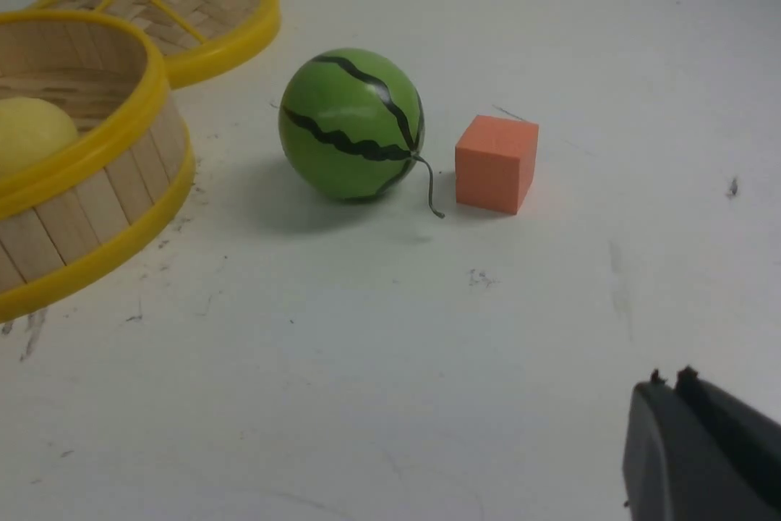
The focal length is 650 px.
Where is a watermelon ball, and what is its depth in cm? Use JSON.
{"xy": [351, 111], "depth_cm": 31.6}
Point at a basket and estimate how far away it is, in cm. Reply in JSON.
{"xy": [40, 230], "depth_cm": 29.6}
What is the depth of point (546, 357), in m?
0.277
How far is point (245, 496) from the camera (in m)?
0.237
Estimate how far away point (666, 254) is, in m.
0.318
